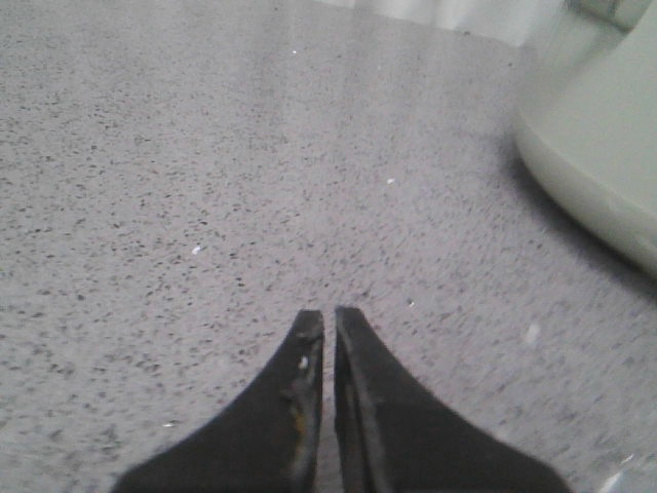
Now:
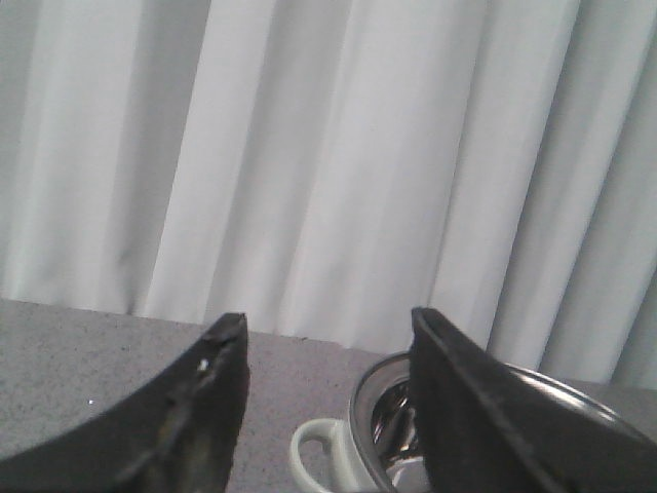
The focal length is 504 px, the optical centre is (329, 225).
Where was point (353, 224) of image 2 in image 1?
out of view
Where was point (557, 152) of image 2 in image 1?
out of view
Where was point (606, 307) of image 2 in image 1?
out of view
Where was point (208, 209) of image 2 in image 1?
out of view
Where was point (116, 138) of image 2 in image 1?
out of view
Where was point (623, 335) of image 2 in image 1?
out of view
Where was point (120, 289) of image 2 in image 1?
out of view
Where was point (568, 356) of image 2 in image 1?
out of view
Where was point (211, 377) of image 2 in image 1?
on the gripper
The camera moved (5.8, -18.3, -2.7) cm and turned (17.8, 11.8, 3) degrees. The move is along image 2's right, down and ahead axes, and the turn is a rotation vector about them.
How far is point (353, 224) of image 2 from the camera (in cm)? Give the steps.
Same point in image 1: out of view, so can't triangulate
Depth ≈ 66.6 cm
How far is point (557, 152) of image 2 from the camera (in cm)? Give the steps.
Same point in image 1: out of view, so can't triangulate
Depth ≈ 70.5 cm
